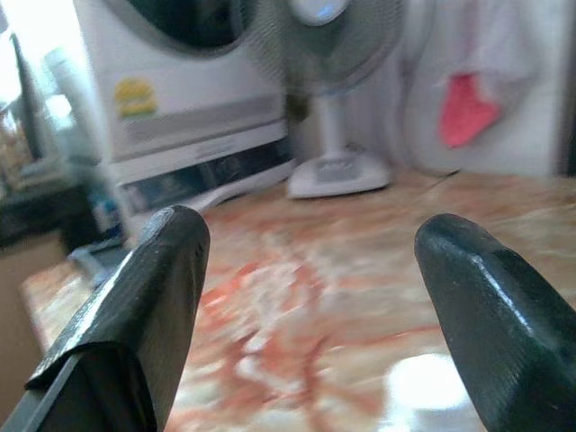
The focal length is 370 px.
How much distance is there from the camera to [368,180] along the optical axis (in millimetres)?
793

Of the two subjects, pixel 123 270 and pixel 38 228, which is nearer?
pixel 123 270

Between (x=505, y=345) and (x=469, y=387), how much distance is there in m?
0.019

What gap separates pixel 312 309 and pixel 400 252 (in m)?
0.172

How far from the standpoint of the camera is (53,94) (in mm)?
934

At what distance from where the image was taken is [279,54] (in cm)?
78.9

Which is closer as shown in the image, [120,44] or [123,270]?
[123,270]

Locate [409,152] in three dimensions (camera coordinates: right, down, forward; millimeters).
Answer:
(322, -167, 985)

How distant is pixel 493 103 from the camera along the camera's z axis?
78.2 centimetres

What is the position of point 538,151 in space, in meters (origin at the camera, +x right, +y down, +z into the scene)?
(0.556, -0.139, 0.805)

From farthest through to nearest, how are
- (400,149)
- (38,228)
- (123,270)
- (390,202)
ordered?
(400,149)
(38,228)
(390,202)
(123,270)

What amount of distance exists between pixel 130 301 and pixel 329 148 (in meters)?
0.881

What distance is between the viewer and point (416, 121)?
3.104ft

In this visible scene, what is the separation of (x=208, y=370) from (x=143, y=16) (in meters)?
0.810

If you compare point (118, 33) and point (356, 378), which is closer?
point (356, 378)

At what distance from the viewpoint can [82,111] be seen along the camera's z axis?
2.787ft

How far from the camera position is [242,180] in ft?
3.470

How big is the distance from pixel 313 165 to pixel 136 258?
33.06 inches

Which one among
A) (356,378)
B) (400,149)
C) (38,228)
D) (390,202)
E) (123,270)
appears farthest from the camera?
(400,149)

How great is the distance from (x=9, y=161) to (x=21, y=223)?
154 millimetres

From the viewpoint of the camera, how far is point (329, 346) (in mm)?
361

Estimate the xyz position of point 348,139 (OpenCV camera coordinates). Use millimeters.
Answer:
(175, -222, 1090)

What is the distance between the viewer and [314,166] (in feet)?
2.890
